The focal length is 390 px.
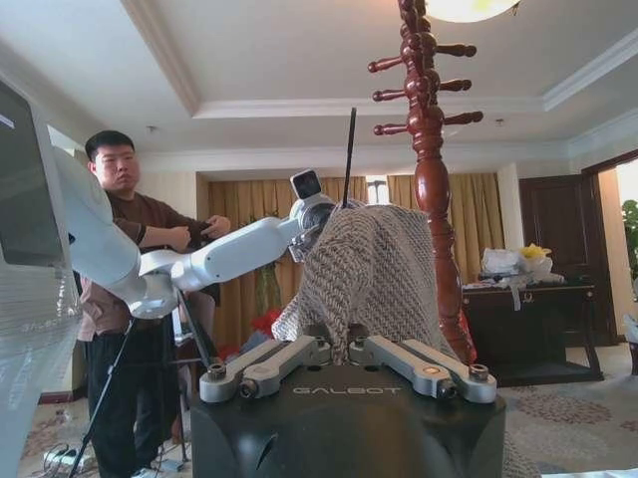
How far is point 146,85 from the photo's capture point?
299.0cm

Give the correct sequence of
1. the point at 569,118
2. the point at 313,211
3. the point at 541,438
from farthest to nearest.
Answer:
the point at 569,118, the point at 541,438, the point at 313,211

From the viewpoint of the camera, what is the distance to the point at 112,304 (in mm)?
1600

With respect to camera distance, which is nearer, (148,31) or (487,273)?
(148,31)

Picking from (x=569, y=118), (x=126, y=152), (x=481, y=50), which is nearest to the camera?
(x=126, y=152)

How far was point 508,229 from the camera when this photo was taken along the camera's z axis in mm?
4929

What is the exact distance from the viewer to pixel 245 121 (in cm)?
376.0

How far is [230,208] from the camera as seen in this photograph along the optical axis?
5087mm

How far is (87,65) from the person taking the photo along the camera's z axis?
2682 mm

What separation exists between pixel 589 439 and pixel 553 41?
269.8 cm

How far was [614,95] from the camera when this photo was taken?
354.8 centimetres

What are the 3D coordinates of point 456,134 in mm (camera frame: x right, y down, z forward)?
(1602, -1214, 4400)

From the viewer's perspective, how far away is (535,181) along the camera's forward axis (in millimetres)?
4648

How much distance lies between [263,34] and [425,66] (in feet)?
6.846

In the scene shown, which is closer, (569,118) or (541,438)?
(541,438)

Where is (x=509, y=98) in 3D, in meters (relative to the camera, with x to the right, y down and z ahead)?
(1.913, -1.412, 3.789)

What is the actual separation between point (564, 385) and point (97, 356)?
3.379m

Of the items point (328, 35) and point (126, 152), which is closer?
point (126, 152)

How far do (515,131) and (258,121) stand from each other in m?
2.888

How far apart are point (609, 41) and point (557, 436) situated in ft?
9.319

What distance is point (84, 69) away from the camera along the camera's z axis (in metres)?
2.734

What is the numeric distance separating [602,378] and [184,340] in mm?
3358

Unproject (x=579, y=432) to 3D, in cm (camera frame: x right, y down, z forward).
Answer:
(154.9, 111.6, 225.8)
